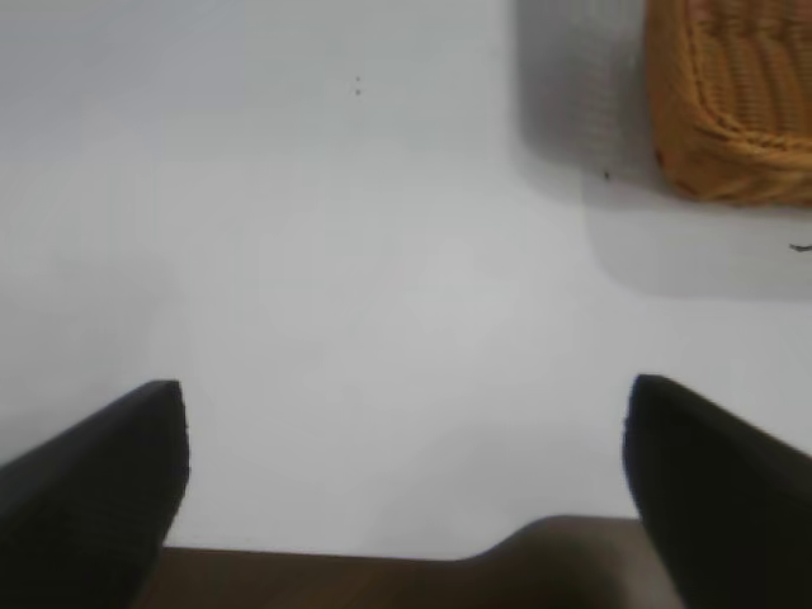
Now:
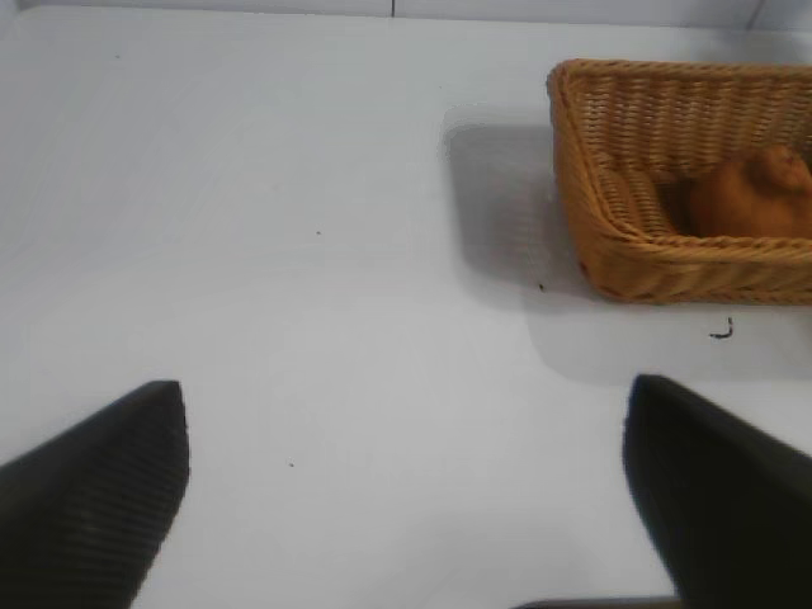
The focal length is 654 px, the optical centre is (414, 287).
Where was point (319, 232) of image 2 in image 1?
[358, 88]
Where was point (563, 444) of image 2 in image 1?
[609, 357]
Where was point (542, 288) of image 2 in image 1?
[607, 177]
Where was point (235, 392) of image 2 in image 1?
[259, 271]
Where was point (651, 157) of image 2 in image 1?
[760, 21]
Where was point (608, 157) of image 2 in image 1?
[708, 17]
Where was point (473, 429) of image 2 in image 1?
[513, 333]
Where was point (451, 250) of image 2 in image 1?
[507, 122]
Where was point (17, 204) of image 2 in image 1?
[19, 28]
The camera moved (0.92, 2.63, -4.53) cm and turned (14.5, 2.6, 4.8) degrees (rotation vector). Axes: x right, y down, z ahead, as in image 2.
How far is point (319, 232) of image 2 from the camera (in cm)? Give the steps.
Match in image 1: (358, 88)
Lens distortion: small
Without the rotation = (358, 88) rotated by (-14.5, -2.6, -4.8) degrees = (322, 265)
Disparity in y = 265 − 232 = 33 px
Pixels from centre = 265 − 287 = -22 px
Depth = (focal length × move down − pixels from centre × move ahead) ÷ disparity = (654 × 2.63 − (-22) × (-4.53)) ÷ 33 = (1720.02 − 99.66) ÷ 33 = 1620.36 ÷ 33 = 49.1 cm
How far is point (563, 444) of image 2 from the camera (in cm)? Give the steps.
Match in image 1: (609, 357)
Lens distortion: small
Without the rotation = (609, 357) rotated by (-14.5, -2.6, -4.8) degrees = (600, 514)
Disparity in y = 514 − 444 = 70 px
Pixels from centre = 514 − 287 = 227 px
Depth = (focal length × move down − pixels from centre × move ahead) ÷ disparity = (654 × 2.63 − 227 × (-4.53)) ÷ 70 = (1720.02 − (-1028.31)) ÷ 70 = 2748.33 ÷ 70 = 39.3 cm
